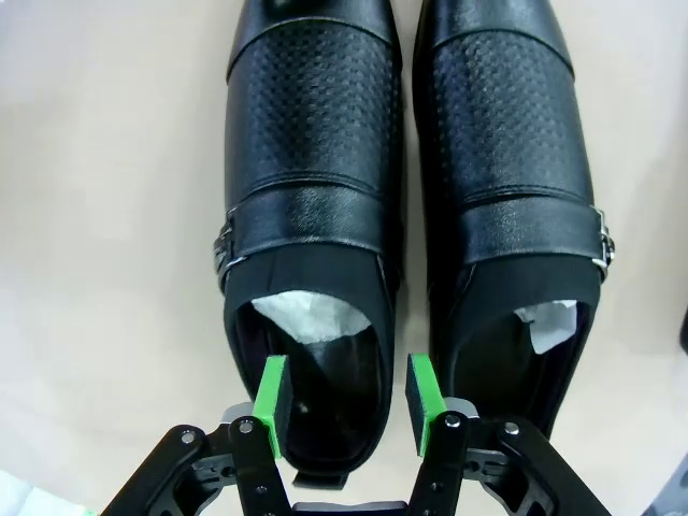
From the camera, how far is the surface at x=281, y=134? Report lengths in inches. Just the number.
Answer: 5.5
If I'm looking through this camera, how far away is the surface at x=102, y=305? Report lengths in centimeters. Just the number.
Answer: 24.8
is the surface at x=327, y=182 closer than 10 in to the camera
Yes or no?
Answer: yes
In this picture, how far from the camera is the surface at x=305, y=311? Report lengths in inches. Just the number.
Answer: 6.1
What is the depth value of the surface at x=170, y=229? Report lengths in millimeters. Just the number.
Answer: 224
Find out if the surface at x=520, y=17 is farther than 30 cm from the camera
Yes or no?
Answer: no
